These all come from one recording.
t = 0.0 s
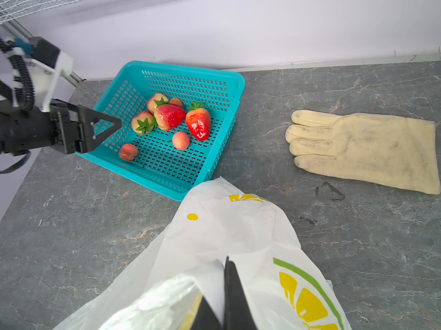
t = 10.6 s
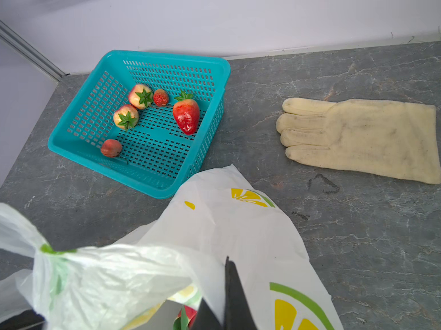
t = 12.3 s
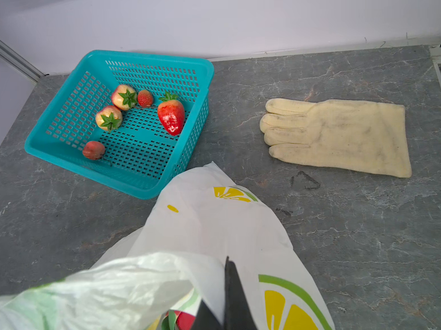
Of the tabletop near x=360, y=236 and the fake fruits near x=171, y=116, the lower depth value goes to the tabletop.
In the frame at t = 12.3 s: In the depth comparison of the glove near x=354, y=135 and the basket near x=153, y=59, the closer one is the glove.
